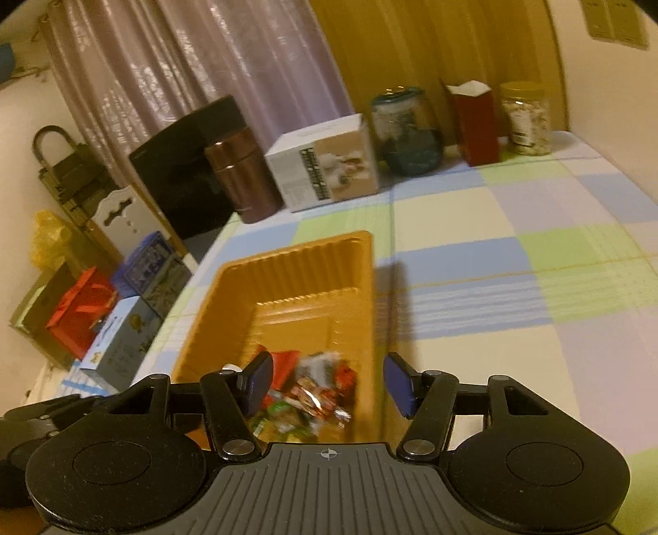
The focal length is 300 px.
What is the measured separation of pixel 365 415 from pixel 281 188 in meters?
0.486

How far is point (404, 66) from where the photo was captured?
504mm

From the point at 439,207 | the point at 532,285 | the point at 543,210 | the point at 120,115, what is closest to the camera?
the point at 532,285

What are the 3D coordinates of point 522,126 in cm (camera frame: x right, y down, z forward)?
(36.9, -30.0, 44.1)

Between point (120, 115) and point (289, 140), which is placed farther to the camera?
point (120, 115)

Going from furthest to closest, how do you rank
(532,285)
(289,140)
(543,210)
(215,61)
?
(215,61), (289,140), (543,210), (532,285)

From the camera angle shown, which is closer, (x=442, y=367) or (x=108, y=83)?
(x=442, y=367)

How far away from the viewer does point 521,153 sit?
1.576 ft

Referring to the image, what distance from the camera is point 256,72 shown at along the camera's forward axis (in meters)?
1.239

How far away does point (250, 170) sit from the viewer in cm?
59.0

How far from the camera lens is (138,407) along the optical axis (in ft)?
0.236

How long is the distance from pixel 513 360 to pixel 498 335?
33 millimetres

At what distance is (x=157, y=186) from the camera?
87.7 cm

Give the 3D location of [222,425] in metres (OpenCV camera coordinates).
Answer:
(-0.025, 0.033, 0.065)

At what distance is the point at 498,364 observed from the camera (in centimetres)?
24.3

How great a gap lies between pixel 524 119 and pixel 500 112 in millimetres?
106

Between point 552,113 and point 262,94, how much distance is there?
1.319 meters

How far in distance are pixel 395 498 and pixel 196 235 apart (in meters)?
1.093

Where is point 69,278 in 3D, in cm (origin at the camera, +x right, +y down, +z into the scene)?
(-125.3, -3.2, 110.7)

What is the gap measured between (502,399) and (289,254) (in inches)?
13.29

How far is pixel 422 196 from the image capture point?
49.5 centimetres

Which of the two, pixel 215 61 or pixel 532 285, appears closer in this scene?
pixel 532 285

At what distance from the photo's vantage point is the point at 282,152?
0.527 m
